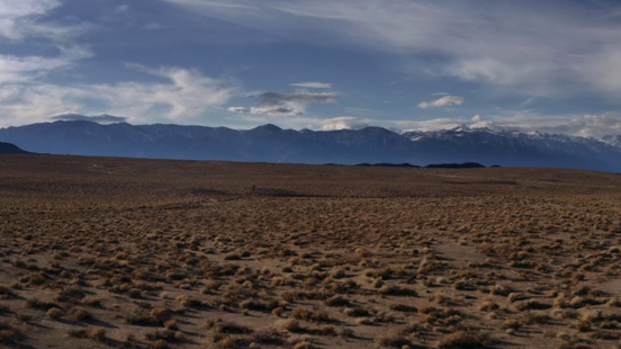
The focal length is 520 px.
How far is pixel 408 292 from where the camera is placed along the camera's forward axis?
16.7m

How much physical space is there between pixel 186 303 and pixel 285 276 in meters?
5.24

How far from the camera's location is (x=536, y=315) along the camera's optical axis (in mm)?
13224

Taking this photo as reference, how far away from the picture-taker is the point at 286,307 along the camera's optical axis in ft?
48.4

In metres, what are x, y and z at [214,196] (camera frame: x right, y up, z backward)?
(-12.00, -2.75, -64.82)

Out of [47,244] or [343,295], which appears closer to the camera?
[343,295]

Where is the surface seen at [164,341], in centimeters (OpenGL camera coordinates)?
(-311, -357, -1111)

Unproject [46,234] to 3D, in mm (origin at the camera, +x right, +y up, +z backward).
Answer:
(-14652, -3350, -28986)

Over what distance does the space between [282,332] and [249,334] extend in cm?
82

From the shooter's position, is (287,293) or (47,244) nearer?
(287,293)

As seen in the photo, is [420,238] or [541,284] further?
[420,238]

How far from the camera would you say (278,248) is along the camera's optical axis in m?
26.2

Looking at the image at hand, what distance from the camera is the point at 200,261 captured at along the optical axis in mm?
22631

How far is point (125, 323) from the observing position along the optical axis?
12766 mm

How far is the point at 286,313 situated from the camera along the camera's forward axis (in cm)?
1418

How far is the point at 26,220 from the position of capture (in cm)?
3606

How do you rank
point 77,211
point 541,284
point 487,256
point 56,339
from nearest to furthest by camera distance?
point 56,339 < point 541,284 < point 487,256 < point 77,211

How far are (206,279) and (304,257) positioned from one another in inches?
226

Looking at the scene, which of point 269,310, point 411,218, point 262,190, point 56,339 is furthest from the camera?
point 262,190

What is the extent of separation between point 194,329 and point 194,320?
2.85 feet

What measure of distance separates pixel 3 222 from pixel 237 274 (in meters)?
22.3

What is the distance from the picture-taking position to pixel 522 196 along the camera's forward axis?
63361mm

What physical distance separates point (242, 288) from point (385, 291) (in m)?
4.69
